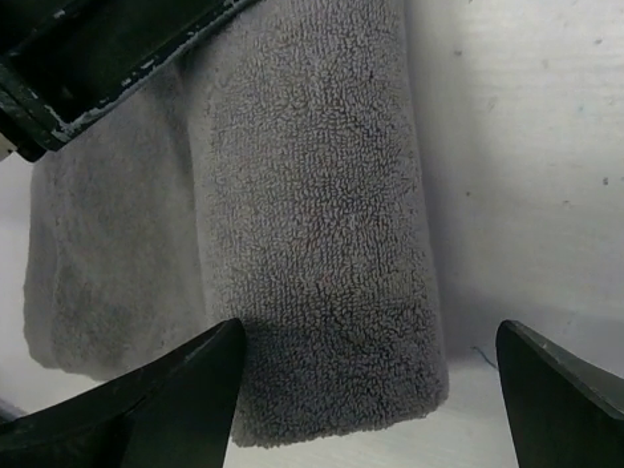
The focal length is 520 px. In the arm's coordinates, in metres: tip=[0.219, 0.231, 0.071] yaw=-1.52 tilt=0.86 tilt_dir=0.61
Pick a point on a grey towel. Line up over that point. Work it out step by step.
Grey towel: pixel (282, 121)
Going straight down, the gripper lands at: (369, 333)
Offset right in the image ≈ -0.028 m
Offset up in the image ≈ 0.059 m
Image right, in the arm's axes = (cos(yaw), sin(yaw)) = (cos(-1.52), sin(-1.52)) = (0.051, -0.999)
Image up, in the arm's axes = (-sin(yaw), cos(yaw)) = (0.999, 0.051)
Move = offset right × image right + offset up × image up = -0.028 × (0.051, -0.999) + 0.059 × (0.999, 0.051) = (0.058, 0.031) m
New position = tip + move = (0.219, 0.231) + (0.058, 0.031) = (0.277, 0.262) m
Distance to move = √(0.058² + 0.031²) = 0.066 m
Lined up before the move (within 0.02 m)? 0.066 ≥ 0.02, so no
